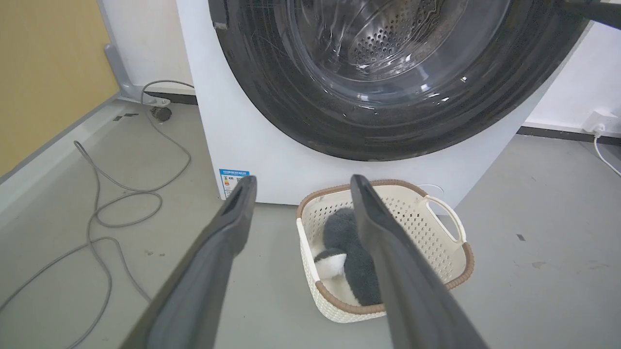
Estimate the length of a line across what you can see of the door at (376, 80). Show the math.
Actual span: about 46.1 cm
Opposite edges: (236, 80), (546, 80)
Span in pixels = 546 - 236 = 310 px
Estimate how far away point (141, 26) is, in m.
0.819
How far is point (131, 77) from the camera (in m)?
0.942
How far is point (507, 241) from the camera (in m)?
0.621
